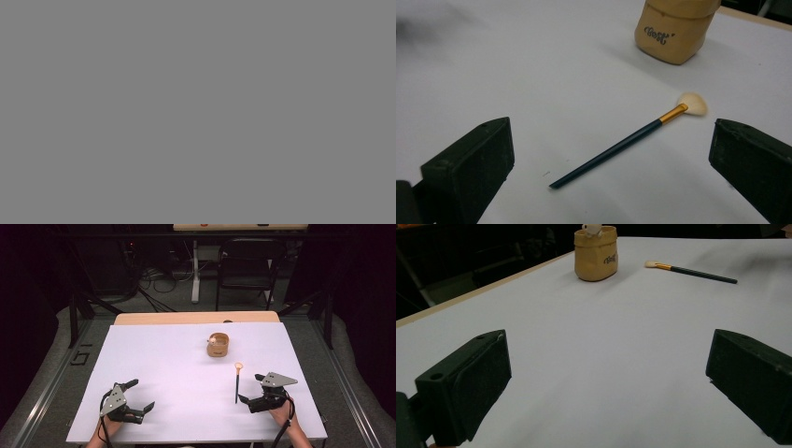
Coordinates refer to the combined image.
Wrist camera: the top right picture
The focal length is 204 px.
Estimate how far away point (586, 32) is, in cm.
31.1
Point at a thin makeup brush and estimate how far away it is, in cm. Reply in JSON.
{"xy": [622, 145], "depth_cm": 16.9}
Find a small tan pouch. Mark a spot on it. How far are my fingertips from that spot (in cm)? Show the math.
Where the fingertips would meet: at (610, 123), depth ≈ 11.2 cm
Small tan pouch: at (674, 29), depth ≈ 21.7 cm
Ahead = object depth - fingertip depth = 21.7 - 11.2 = 10.5 cm
Right of the fingertips ≈ 7.8 cm
Down from the fingertips ≈ -9.5 cm
Total distance = √(ahead² + right² + down²) = √(10.5² + 7.8² + (-9.5)²) = 16.2 cm
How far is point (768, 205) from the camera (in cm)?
6.6
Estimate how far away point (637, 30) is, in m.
0.262
